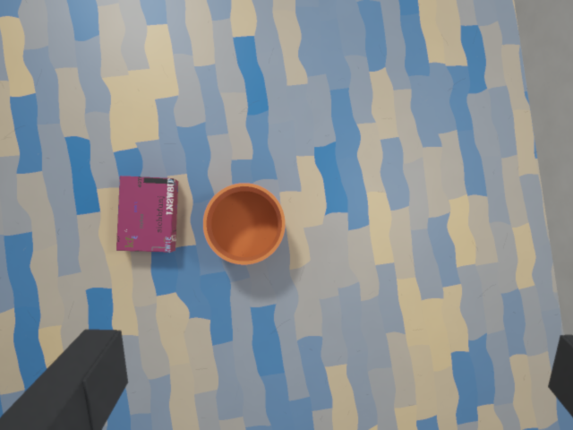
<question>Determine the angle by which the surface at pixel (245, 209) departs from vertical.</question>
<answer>Approx. 90°</answer>
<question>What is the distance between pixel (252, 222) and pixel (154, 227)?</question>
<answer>Approx. 97 mm</answer>
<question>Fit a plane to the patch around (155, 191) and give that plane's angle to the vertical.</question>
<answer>Approx. 90°</answer>
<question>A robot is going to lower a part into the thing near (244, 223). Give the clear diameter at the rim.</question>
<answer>Approx. 69 mm</answer>
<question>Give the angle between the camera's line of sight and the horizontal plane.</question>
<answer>Approx. 85°</answer>
